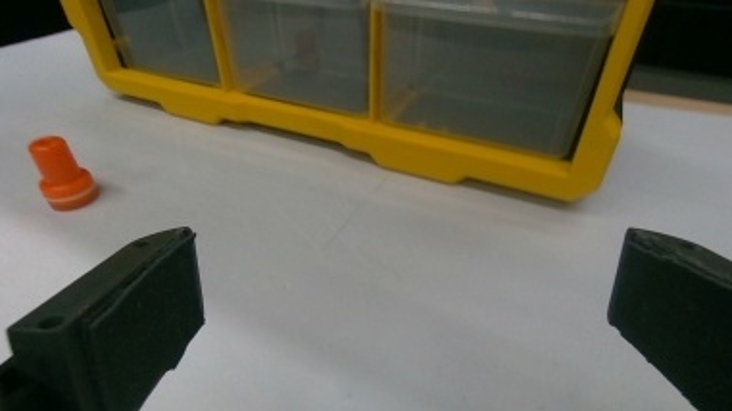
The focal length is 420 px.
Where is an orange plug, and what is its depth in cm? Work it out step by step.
Position in the image: (70, 189)
Opposite edges: (44, 139), (77, 206)
Apparent size = sqrt((77 - 44)**2 + (206 - 139)**2) = 75 px
Physical size ~ 3.9 cm
Distance = focal length * physical size / apparent size = 420 * 3.9 / 75 = 21.8 cm
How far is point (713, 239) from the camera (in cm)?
21.4
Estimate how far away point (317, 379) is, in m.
0.15
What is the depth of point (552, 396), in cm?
14.9
